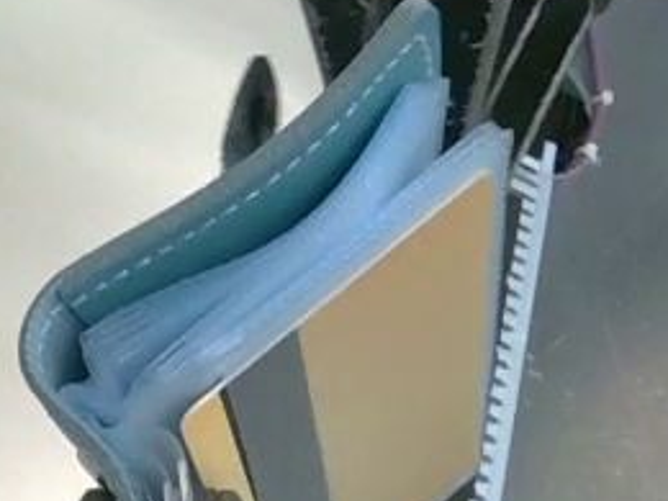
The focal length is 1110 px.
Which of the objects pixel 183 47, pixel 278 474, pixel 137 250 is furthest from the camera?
pixel 183 47

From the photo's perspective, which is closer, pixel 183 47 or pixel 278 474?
pixel 278 474

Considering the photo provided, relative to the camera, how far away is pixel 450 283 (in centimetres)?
15.6

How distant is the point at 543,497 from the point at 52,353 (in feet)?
1.504

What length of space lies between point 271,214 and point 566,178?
0.548 m

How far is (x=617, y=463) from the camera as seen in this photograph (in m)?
0.581

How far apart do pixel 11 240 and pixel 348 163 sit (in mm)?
379

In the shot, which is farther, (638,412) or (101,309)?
(638,412)

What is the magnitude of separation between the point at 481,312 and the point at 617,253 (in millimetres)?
502

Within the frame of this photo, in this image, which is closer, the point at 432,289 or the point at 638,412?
the point at 432,289

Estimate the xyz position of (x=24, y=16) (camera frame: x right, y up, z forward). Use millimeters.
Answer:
(-153, 115, 546)

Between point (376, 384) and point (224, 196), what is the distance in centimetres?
3.9

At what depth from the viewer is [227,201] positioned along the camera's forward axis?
130mm

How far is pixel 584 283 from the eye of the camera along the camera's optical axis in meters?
0.631

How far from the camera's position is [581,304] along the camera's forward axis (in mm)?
623

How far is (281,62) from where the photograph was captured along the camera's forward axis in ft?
1.995

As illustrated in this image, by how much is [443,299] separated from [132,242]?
0.159ft

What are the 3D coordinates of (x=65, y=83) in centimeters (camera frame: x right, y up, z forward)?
(-13.1, 8.1, 53.8)

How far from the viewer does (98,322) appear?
128 millimetres

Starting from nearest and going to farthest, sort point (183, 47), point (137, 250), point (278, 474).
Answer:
point (137, 250)
point (278, 474)
point (183, 47)

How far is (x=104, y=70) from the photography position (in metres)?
0.553

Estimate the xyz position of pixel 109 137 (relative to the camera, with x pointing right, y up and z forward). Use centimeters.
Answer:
(-10.9, 5.4, 53.5)

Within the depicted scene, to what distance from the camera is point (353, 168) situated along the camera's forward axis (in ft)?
0.451
